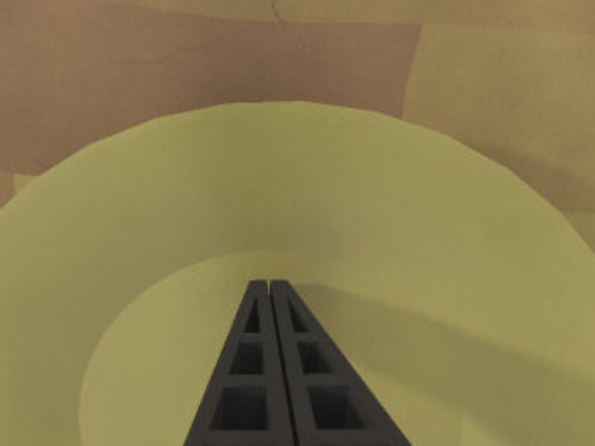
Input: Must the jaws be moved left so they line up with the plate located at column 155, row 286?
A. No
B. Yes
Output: B.
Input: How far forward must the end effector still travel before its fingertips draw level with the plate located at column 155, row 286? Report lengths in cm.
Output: 0.5 cm.
